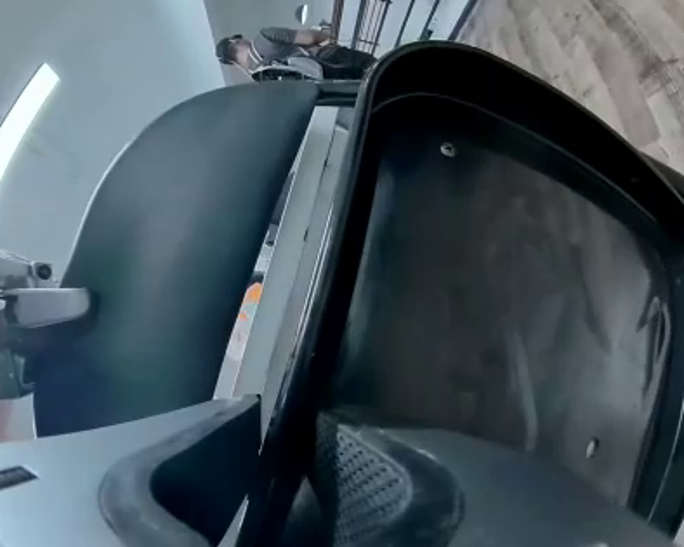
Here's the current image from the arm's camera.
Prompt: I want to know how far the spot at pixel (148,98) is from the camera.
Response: 2.40 meters

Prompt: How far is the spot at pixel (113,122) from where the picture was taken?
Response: 2.15 meters

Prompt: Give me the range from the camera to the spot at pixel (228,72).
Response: 2.29 meters

